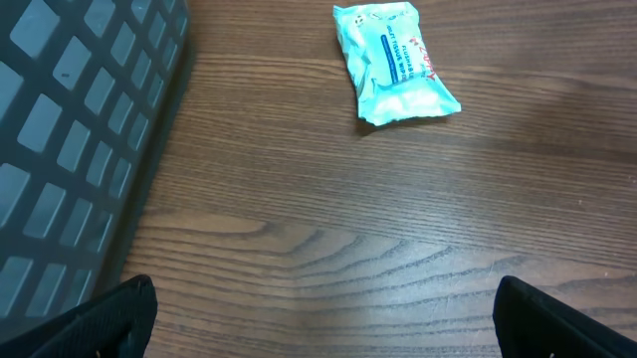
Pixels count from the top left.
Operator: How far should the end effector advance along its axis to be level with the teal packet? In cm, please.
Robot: roughly 18.4 centimetres
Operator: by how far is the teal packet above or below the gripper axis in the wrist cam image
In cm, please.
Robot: up 2.4 centimetres
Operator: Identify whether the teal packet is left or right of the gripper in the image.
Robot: right
